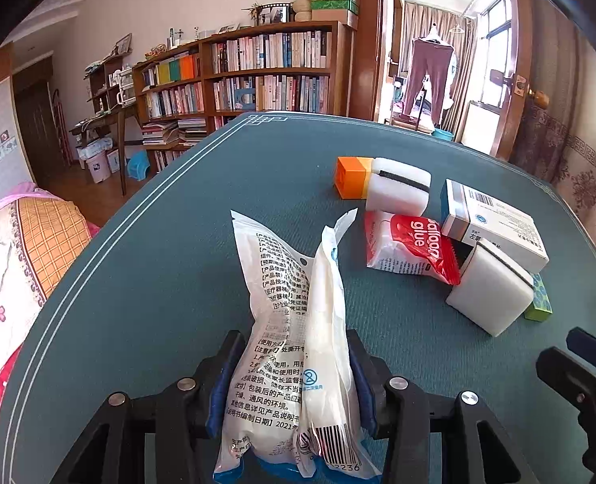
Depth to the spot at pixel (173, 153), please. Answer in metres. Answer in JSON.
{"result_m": 1.706}
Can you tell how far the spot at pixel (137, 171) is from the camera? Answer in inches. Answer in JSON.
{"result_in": 74.6}
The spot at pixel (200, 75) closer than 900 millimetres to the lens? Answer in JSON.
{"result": false}
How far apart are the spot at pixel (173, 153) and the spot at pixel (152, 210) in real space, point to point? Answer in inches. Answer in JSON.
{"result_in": 71.7}
